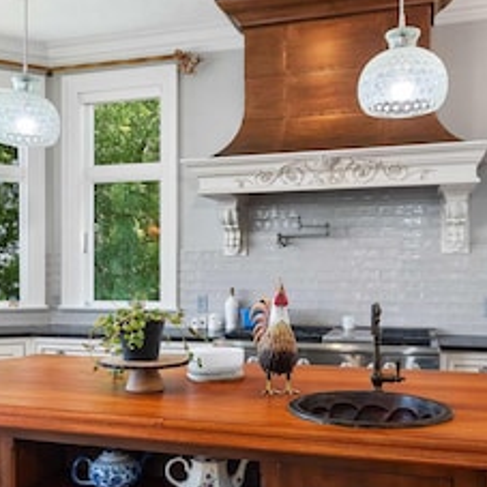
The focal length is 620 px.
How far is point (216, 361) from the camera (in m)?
2.025
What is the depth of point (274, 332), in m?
1.803
